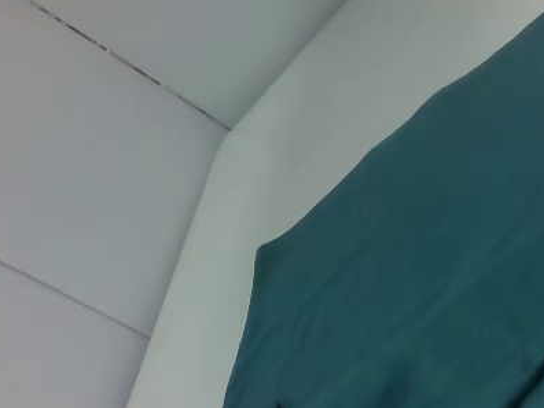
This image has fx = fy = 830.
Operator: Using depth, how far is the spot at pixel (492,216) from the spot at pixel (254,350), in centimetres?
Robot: 28.8 cm.
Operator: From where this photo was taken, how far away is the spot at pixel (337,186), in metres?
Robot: 0.755 m.
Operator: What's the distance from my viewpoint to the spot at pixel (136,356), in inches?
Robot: 41.8 in.
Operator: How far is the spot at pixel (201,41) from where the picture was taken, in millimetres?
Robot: 1209 mm.
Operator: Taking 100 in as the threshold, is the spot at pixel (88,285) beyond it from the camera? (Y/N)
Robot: N.
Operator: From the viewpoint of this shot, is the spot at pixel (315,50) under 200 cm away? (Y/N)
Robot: Y.
